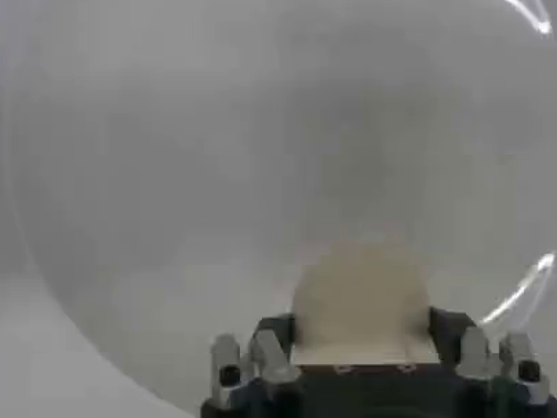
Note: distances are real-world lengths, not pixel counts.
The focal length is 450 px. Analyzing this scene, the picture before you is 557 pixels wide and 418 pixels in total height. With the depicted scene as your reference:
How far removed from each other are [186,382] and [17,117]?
15.7cm

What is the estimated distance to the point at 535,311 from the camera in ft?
0.891

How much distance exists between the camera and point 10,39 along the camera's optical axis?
0.249 metres

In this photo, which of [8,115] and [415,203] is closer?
[8,115]

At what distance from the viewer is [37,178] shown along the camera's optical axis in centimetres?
24.1

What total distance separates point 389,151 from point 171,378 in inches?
6.87

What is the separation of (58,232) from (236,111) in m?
0.110

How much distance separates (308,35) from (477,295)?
187mm

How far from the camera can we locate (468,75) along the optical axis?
0.259m

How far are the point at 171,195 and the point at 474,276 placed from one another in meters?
0.187

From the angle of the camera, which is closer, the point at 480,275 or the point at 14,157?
the point at 14,157

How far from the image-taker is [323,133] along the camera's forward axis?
0.258m

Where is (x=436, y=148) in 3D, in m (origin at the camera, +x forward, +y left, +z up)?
(0.263, -0.096, 0.037)

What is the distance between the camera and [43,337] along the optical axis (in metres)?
0.253

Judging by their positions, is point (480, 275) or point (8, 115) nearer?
point (8, 115)

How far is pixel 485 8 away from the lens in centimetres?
24.7

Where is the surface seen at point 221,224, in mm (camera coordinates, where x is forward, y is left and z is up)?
(255, 30, -8)

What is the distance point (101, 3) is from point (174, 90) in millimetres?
52

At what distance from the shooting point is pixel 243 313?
0.844 feet

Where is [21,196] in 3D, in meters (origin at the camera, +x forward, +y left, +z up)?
(0.240, 0.126, 0.006)

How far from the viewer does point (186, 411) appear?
0.243m
